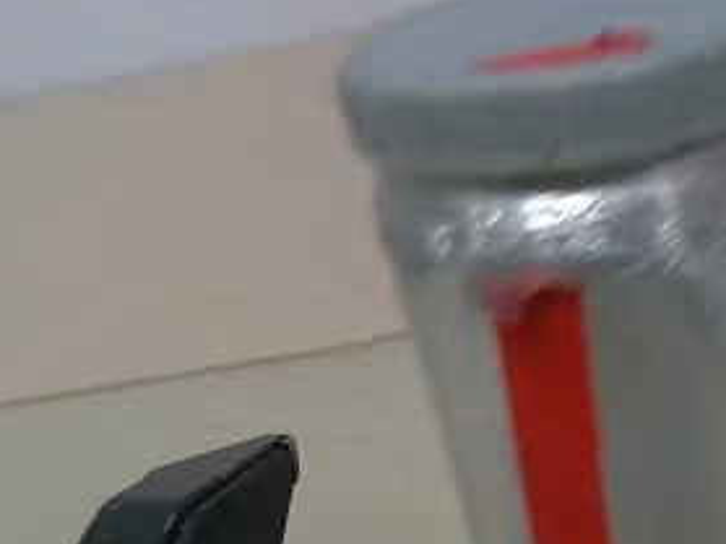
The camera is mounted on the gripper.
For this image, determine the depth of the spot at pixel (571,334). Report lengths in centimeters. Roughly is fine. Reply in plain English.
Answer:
From where the picture was taken, the spot at pixel (571,334) is about 11 centimeters away.
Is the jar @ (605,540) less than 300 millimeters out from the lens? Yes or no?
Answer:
yes
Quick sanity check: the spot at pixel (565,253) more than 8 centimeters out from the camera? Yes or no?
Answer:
yes
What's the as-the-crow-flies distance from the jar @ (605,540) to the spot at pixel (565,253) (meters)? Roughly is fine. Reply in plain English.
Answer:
The real-world distance between the jar @ (605,540) and the spot at pixel (565,253) is approximately 0.04 meters.
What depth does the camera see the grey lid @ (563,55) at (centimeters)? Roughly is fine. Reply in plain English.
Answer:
The camera sees the grey lid @ (563,55) at a depth of 11 centimeters.
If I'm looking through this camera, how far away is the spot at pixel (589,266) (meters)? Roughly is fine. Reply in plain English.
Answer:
From the viewpoint of this photo, the spot at pixel (589,266) is 0.11 meters away.
